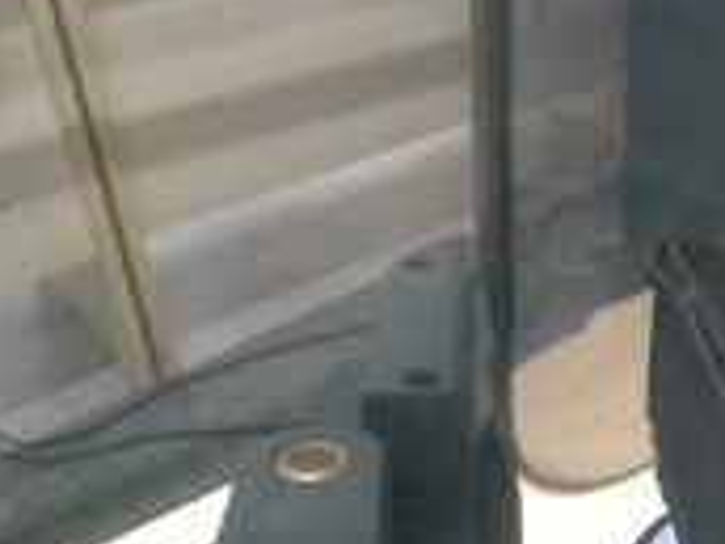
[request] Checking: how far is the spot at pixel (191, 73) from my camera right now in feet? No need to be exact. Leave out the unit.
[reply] 4
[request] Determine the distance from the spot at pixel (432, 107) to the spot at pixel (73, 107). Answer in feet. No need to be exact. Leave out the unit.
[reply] 2
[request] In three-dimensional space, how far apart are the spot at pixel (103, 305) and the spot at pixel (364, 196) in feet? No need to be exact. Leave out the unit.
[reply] 2
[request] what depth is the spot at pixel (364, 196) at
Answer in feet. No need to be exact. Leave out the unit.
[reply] 6
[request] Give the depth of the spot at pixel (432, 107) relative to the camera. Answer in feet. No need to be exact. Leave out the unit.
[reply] 5
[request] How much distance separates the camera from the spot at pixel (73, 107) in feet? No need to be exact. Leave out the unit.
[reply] 4
